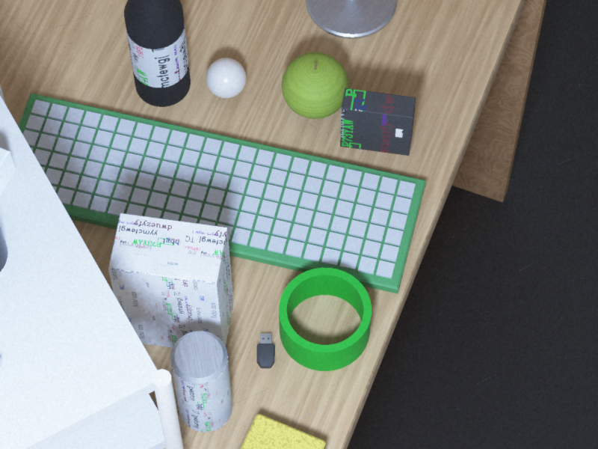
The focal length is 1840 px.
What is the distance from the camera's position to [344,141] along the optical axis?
1.943m

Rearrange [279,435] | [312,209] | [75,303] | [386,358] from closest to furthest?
1. [75,303]
2. [279,435]
3. [312,209]
4. [386,358]

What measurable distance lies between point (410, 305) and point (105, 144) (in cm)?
75.4

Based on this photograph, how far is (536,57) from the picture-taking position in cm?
275.5

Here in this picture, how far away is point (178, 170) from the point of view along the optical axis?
6.307ft

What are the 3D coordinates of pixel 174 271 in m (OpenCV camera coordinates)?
(-0.115, 0.043, 1.701)

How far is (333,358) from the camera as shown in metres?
1.810

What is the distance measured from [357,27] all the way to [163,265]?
44.3 cm

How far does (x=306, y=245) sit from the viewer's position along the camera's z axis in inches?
74.25

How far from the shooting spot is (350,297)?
1.857 meters

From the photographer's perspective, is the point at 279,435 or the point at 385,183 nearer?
the point at 279,435

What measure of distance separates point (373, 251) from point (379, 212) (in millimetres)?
46

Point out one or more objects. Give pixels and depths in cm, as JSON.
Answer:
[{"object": "ball", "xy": [226, 78], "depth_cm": 194.7}, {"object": "box", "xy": [172, 278], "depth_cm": 169.9}]

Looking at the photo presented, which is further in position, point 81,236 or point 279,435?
point 81,236

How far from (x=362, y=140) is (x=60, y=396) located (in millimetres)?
546

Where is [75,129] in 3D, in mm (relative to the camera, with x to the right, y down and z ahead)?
(-236, -101, 1946)

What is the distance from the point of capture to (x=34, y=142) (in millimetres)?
1938

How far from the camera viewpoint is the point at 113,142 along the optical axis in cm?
193.8
